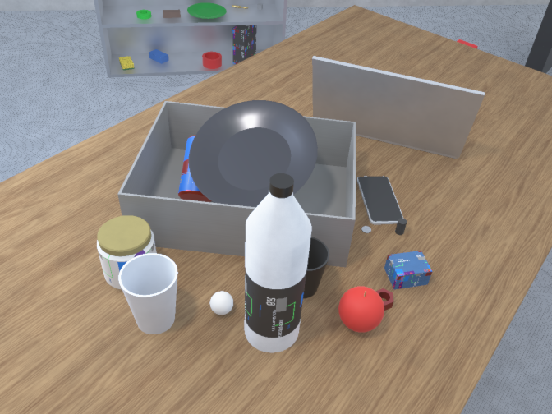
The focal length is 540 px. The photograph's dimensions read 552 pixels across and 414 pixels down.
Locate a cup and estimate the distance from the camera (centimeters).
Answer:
(149, 282), 87.3 centimeters

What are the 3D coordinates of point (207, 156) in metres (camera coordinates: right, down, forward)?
(-0.129, -0.096, 1.037)

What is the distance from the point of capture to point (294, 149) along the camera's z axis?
102.3 cm

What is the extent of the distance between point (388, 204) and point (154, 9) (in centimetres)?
208.0

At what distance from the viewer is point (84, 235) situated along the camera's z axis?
1.018 meters

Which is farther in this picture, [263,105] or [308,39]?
[308,39]

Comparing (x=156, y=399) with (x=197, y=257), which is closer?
(x=156, y=399)

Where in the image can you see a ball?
(221, 302)

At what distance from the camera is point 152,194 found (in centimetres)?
110.5

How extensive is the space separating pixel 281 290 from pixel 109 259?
0.984 ft

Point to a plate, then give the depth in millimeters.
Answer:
[251, 151], 1037 millimeters

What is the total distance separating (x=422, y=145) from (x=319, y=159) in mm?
256

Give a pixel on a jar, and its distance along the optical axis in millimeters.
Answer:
(122, 244), 872 millimeters

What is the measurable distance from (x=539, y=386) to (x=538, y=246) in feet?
2.447

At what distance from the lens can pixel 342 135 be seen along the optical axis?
3.762 ft

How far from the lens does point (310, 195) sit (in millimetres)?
1126

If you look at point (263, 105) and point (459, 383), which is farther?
point (263, 105)

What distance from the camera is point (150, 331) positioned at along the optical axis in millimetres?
858

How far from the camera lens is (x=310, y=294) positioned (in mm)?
925

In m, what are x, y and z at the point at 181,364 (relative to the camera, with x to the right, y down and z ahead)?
(-0.141, 0.237, 0.828)

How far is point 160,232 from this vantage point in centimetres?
97.6
